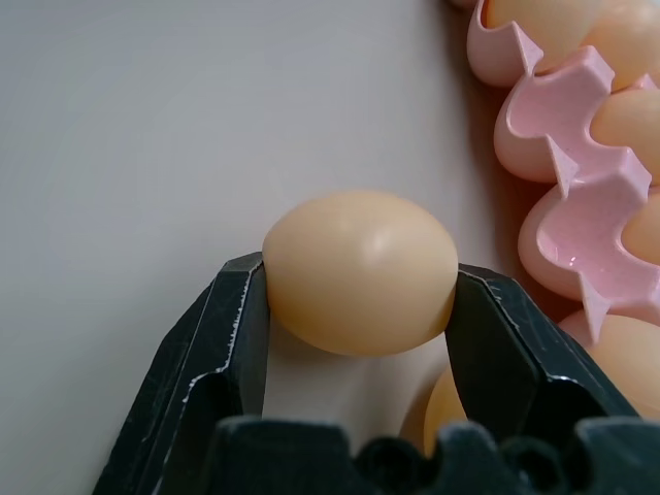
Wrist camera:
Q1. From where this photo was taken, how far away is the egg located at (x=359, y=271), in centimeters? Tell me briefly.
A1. The egg located at (x=359, y=271) appears at a camera distance of 8.0 cm.

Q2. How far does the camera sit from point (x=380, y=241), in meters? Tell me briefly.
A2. Point (x=380, y=241) appears at a camera distance of 0.082 m.

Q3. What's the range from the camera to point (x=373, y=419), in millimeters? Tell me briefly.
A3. From the viewpoint of this photo, point (x=373, y=419) is 110 mm away.

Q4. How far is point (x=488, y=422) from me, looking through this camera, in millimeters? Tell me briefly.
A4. Looking through the camera, point (x=488, y=422) is about 72 mm away.

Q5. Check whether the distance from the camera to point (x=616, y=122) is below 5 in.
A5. No

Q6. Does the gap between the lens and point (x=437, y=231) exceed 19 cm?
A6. No

